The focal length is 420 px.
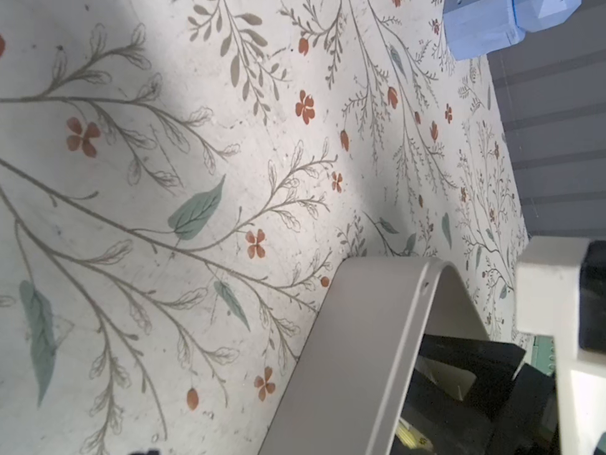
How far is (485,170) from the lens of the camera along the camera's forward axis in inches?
18.54

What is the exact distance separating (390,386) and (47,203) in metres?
0.151

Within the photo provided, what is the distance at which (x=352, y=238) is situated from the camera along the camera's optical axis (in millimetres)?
262

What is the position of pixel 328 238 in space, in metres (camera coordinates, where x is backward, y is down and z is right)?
(-0.241, 0.006, 0.013)

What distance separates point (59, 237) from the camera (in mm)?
127

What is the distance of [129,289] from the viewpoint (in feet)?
0.477

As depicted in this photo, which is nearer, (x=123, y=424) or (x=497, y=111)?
(x=123, y=424)

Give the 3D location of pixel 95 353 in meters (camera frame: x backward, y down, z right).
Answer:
(-0.135, 0.040, -0.070)

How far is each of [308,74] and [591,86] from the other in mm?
417

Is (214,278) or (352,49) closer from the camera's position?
(214,278)

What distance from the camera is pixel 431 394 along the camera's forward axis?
0.759 feet

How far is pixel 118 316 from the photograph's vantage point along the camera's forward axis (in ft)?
0.463

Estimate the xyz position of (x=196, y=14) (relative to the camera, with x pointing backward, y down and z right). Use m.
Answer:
(-0.173, -0.083, -0.045)

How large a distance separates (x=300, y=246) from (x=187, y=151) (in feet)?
0.262

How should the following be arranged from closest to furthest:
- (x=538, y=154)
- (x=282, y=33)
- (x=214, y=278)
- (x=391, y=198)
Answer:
(x=214, y=278) < (x=282, y=33) < (x=391, y=198) < (x=538, y=154)

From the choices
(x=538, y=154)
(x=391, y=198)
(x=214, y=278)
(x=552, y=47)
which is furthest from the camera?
(x=538, y=154)

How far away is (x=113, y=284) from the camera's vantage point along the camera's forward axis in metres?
0.141

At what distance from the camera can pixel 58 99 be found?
129 mm

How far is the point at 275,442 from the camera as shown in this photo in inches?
7.59

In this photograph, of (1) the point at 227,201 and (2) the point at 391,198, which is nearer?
(1) the point at 227,201

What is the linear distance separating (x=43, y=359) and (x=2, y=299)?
0.069 feet

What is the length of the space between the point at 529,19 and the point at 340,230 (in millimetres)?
253

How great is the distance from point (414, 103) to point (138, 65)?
0.783 ft
